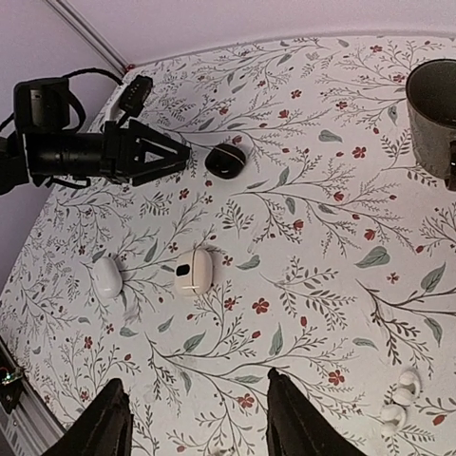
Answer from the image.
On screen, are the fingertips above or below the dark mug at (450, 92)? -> below
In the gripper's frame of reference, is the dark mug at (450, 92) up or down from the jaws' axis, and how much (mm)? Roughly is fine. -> 108 up
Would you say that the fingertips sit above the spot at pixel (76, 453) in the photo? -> yes
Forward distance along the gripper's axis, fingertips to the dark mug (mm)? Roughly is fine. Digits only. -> 193
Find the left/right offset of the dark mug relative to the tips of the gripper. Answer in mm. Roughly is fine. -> 247 to the right
